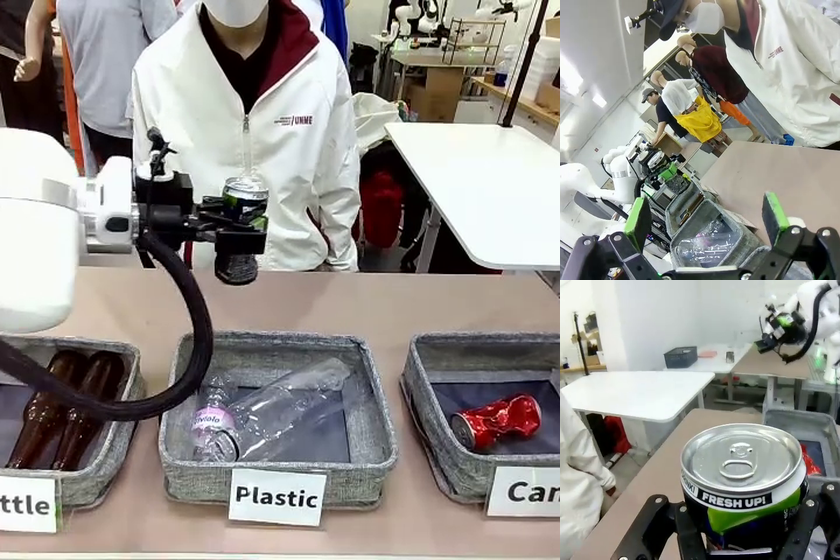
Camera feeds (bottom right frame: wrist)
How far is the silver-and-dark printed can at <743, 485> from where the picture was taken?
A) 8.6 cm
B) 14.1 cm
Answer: A)
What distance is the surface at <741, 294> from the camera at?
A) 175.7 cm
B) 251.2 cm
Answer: B)
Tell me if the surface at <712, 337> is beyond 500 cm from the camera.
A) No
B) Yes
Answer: A)
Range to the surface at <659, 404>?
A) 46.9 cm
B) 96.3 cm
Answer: B)
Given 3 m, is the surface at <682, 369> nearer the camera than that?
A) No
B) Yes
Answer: B)
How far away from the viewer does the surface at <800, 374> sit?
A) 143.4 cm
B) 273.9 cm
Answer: A)
